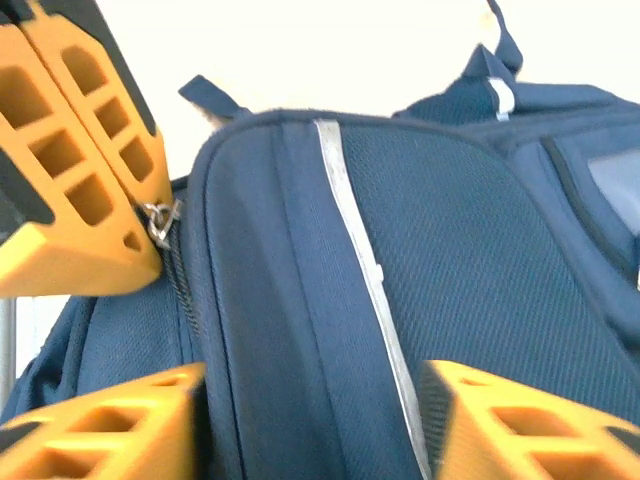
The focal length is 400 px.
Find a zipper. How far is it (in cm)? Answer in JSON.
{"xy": [607, 249], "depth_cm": 19.8}
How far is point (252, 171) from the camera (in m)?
0.122
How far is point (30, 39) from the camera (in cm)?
8.0
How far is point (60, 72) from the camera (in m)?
0.084
